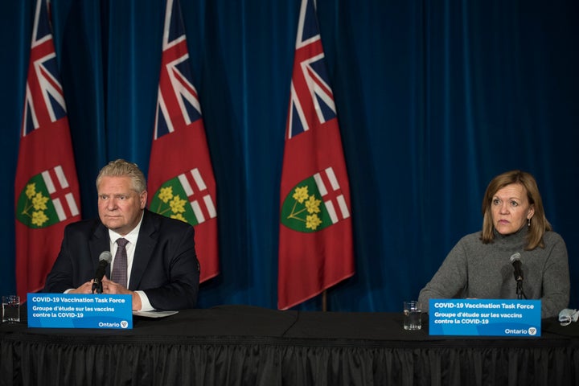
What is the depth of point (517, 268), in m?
4.867
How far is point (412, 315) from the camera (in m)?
4.816
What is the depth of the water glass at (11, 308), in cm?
514.1
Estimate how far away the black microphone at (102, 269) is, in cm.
495.3
